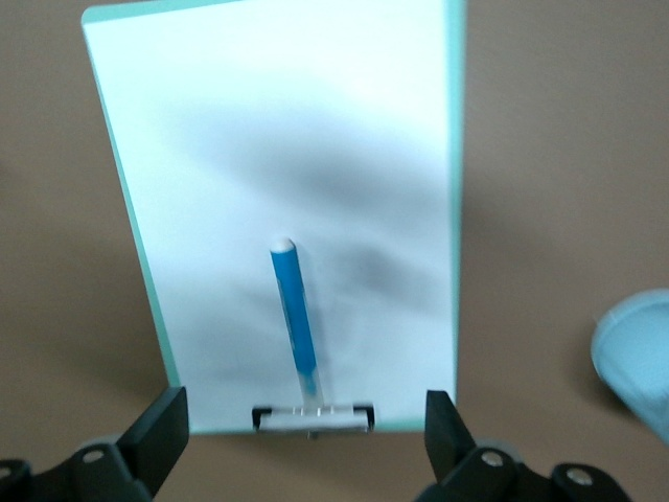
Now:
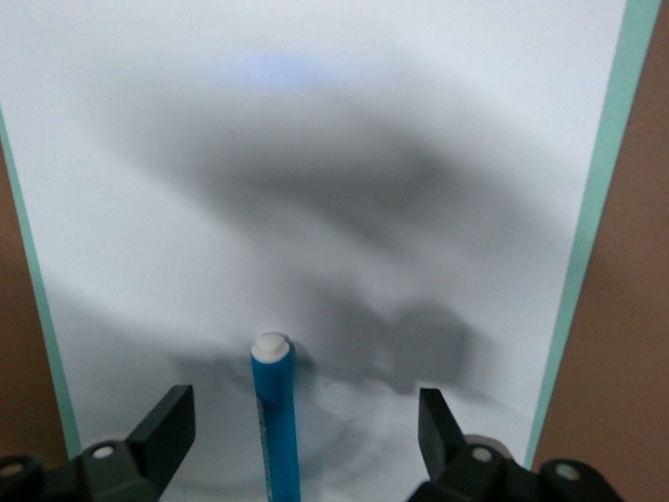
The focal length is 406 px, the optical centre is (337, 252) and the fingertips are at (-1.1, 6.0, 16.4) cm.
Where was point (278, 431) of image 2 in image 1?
[294, 301]
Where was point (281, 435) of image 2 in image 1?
[296, 303]
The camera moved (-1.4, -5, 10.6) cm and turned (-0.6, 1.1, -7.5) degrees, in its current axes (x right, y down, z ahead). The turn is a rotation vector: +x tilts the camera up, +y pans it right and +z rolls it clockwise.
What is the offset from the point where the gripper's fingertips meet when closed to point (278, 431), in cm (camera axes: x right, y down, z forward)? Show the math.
In image 1: (294, 301)
Lens distortion: small
With the camera's turn undone = (294, 301) rotated by (0.6, -1.1, 7.5) degrees = (280, 290)
Disparity in y = 290 − 431 = -141 px
Pixels from centre = 290 − 252 = 38 px
Depth = (focal length × move down − pixels from centre × move ahead) ÷ disparity = (406 × (-5) − 38 × 10.6) ÷ (-141) = (-2030 − 402.8) ÷ (-141) = -2432.8 ÷ (-141) = 17.3 cm
Right of the camera = (x − centre x) × depth ÷ focal length = (278 − 337) × 17.3 ÷ 406 = -2.5 cm
Down from the camera = (y − centre y) × depth ÷ focal length = (431 − 252) × 17.3 ÷ 406 = 7.6 cm
Offset = (right, down, depth) − fingertips = (-2.5, 7.6, 17.3) − (-1.1, 6.0, 16.4) = (-1.4, 1.6, 0.9) cm
Would closing now pinch that exact spot? maybe
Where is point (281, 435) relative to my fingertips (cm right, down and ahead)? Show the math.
In image 1: (296, 303)
Lens distortion: small
With the camera's turn undone = (296, 303) rotated by (0.6, -1.1, 7.5) degrees = (282, 293)
Disparity in y = 293 − 435 = -142 px
Pixels from centre = 293 − 252 = 41 px
Depth = (focal length × move down − pixels from centre × move ahead) ÷ disparity = (406 × (-5) − 41 × 10.6) ÷ (-142) = (-2030 − 434.6) ÷ (-142) = -2464.6 ÷ (-142) = 17.4 cm
Right of the camera = (x − centre x) × depth ÷ focal length = (281 − 337) × 17.4 ÷ 406 = -2.4 cm
Down from the camera = (y − centre y) × depth ÷ focal length = (435 − 252) × 17.4 ÷ 406 = 7.8 cm
Offset = (right, down, depth) − fingertips = (-2.4, 7.8, 17.4) − (-1.1, 6.0, 16.4) = (-1.3, 1.8, 1.0) cm
Would closing now pinch that exact spot? no
